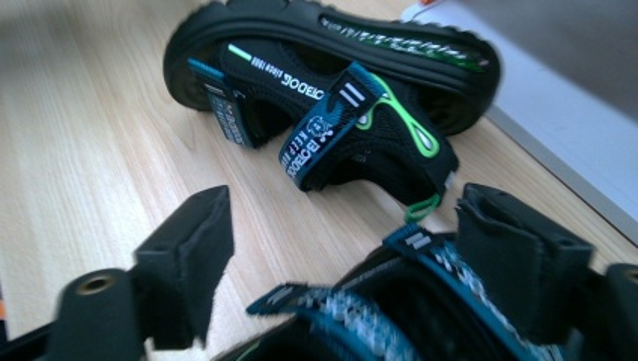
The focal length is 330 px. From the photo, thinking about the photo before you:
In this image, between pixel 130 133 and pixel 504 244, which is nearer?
pixel 504 244

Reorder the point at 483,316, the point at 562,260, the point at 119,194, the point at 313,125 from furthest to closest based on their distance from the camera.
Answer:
the point at 119,194 → the point at 313,125 → the point at 483,316 → the point at 562,260

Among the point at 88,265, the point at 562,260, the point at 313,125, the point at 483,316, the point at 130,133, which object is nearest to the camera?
the point at 562,260

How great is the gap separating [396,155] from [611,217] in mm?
136

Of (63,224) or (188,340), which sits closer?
(188,340)

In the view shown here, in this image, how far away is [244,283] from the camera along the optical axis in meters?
0.18

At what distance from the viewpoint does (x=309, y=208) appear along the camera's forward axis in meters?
0.20

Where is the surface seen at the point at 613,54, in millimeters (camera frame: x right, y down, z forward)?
(218, -93, 241)

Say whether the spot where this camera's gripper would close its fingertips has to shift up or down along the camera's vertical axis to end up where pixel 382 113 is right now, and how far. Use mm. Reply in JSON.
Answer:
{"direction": "up", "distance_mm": 38}

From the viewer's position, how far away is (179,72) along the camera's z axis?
0.18 m

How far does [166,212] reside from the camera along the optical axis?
0.648 ft

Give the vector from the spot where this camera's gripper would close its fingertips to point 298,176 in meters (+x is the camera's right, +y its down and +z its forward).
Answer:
(-0.019, -0.008, 0.054)

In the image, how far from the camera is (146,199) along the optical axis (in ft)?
0.66

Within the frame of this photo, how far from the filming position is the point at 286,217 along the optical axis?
7.66 inches

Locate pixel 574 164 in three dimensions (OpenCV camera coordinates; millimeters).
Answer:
(154, -9, 195)

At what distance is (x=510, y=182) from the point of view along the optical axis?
20.2 cm

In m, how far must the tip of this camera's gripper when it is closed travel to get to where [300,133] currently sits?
0.06

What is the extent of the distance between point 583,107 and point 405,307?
199mm

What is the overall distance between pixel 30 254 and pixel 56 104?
114 mm

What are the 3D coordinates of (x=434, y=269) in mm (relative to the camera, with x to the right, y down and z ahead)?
(44, 34, 124)

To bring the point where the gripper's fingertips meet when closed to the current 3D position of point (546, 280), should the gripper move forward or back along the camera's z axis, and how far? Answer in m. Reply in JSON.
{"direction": "back", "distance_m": 0.048}

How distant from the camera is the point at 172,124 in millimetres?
228

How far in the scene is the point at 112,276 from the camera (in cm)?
6.0

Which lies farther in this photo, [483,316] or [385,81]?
[385,81]

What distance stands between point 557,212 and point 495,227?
15.3cm

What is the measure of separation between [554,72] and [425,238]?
18.6cm

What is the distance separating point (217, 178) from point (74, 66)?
0.533 ft
